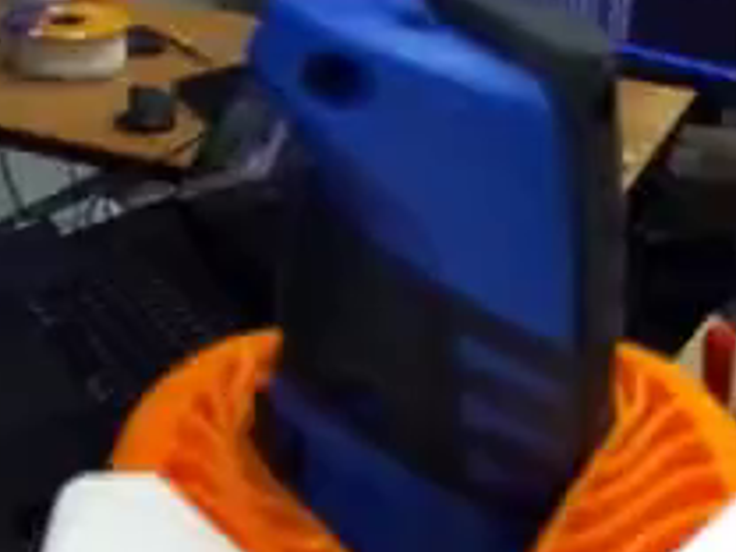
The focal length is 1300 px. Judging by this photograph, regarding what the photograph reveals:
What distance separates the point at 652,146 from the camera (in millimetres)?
1783

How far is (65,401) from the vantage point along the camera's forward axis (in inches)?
39.87

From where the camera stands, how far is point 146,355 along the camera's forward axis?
1068 mm

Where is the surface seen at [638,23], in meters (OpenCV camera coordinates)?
(0.317, -0.297, 1.508)

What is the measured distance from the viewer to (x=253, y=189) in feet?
3.734

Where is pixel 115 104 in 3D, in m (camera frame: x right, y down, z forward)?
(-0.357, -0.243, 1.842)

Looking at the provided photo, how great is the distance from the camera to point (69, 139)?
1726mm

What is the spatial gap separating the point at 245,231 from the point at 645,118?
0.900 meters

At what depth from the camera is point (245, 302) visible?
1132mm

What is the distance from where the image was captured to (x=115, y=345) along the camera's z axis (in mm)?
1085

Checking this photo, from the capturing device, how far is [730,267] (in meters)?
2.694

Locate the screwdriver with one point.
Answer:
(440, 330)
